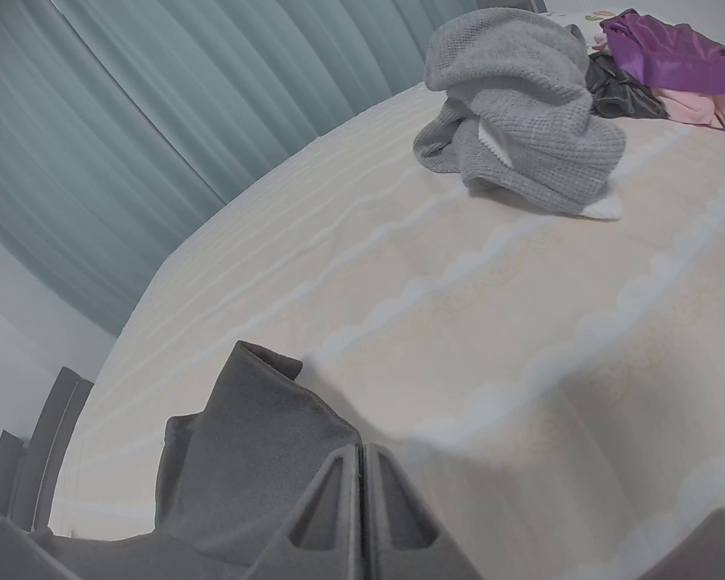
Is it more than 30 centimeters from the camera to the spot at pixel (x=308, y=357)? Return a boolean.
False
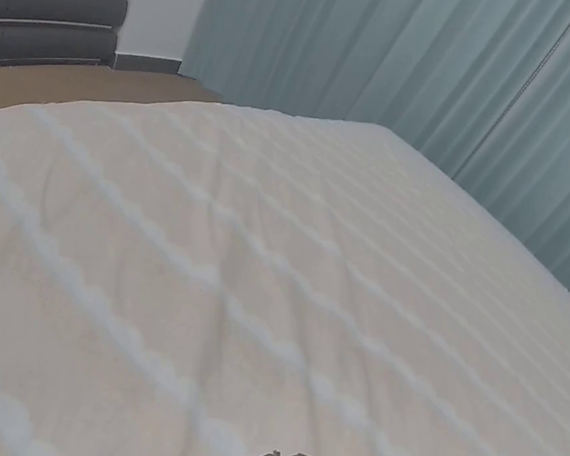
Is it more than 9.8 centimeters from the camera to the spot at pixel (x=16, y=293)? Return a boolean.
True
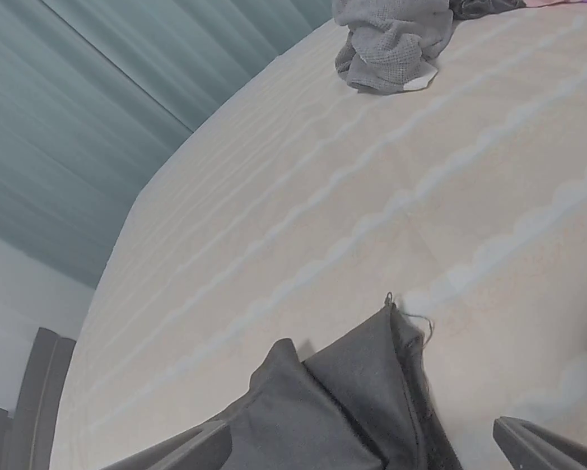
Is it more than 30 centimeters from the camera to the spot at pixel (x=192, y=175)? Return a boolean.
True
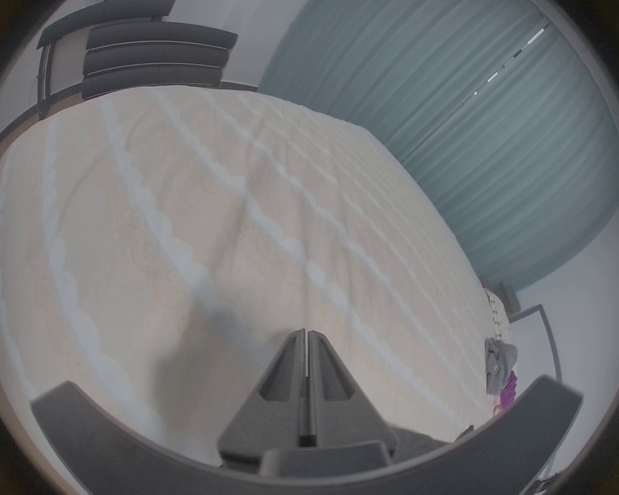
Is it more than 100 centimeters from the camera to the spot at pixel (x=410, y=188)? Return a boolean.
False
